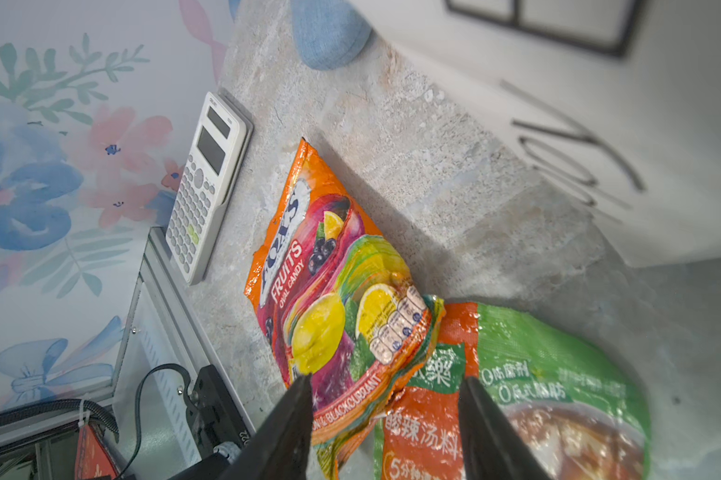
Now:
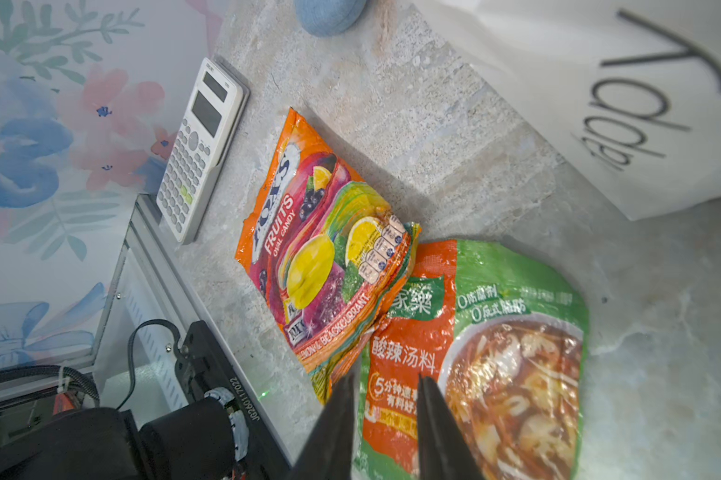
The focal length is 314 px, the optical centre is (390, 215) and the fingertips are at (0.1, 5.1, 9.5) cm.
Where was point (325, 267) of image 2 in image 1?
[336, 334]
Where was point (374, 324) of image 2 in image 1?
[387, 405]
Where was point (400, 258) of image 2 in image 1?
[419, 339]
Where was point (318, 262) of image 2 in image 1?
[329, 326]
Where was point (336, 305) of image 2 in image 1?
[344, 380]
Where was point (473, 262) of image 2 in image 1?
[498, 332]
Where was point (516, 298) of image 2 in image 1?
[553, 381]
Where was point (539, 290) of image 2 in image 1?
[583, 375]
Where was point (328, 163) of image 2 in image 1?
[340, 209]
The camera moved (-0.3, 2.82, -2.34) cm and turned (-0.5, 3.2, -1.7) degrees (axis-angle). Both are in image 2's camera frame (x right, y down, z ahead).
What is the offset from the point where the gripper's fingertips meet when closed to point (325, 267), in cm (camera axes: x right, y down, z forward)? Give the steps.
Same point in image 1: (336, 334)
Lens distortion: small
Corrected for the turn = (336, 334) rotated by (0.5, -3.2, 1.7) degrees = (314, 330)
Parallax in y = 330 - 267 = 63 px
Pixels from centre = 330 - 215 = 115 px
Depth = (focal length · move down - pixels from centre · move ahead) / parallax = (314 · 2.82 - 115 · (-2.34)) / 63 = (885.48 - (-269.1)) / 63 = 1154.58 / 63 = 18.3 cm
Right of the camera ≈ -3.8 cm
Down from the camera ≈ 2.8 cm
Offset = (right, down, depth) - fingertips = (-3.8, 2.8, 18.3) - (0.1, 5.1, 9.5) = (-3.9, -2.3, 8.8) cm
If I closed now, would that point be between the fingertips? no
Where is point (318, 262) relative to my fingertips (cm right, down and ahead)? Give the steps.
Same point in image 1: (329, 326)
Lens distortion: small
Corrected for the turn = (329, 326) rotated by (0.5, -3.2, 1.7) degrees = (308, 322)
Parallax in y = 322 - 262 = 60 px
Pixels from centre = 322 - 215 = 107 px
Depth = (focal length · move down - pixels from centre · move ahead) / parallax = (314 · 2.82 - 107 · (-2.34)) / 60 = (885.48 - (-250.38)) / 60 = 1135.86 / 60 = 18.9 cm
Right of the camera ≈ -4.3 cm
Down from the camera ≈ 2.6 cm
Offset = (right, down, depth) - fingertips = (-4.3, 2.6, 18.9) - (0.1, 5.1, 9.5) = (-4.4, -2.5, 9.4) cm
If I closed now, would that point be between the fingertips? no
